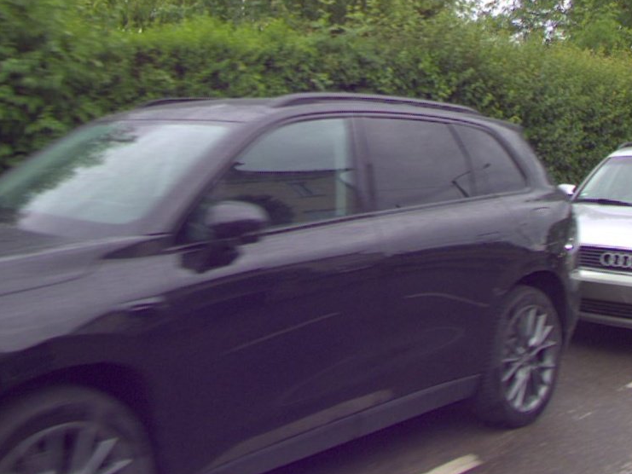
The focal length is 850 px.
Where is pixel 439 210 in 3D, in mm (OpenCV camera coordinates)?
(582, -130, 4092)

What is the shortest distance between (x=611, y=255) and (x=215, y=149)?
3961mm

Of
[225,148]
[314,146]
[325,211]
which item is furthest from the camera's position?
[325,211]

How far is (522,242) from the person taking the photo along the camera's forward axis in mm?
4495

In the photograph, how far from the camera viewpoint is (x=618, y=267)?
6155 millimetres

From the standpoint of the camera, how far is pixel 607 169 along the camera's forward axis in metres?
7.86

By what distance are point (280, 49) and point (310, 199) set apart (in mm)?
4637

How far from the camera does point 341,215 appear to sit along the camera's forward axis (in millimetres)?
3611

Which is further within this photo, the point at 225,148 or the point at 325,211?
the point at 325,211

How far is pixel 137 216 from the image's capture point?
9.98ft

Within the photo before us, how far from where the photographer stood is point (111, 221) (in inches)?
120

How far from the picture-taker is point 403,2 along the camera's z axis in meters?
11.3

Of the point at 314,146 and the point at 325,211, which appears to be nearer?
the point at 314,146

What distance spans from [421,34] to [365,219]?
7.67m

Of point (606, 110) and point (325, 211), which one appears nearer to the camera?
point (325, 211)

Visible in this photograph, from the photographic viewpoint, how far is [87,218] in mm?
3139

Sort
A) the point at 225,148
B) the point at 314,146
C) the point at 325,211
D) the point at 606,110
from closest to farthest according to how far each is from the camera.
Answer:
the point at 225,148 → the point at 314,146 → the point at 325,211 → the point at 606,110

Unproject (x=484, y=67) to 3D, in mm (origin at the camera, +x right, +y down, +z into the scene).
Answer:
(2075, -2020, 10474)

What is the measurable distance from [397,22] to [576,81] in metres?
2.87

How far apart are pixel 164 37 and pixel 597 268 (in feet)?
13.9

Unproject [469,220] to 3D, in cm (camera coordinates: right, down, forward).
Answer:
(75, -9, 424)

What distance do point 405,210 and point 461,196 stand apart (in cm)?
42

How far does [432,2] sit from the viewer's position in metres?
11.6
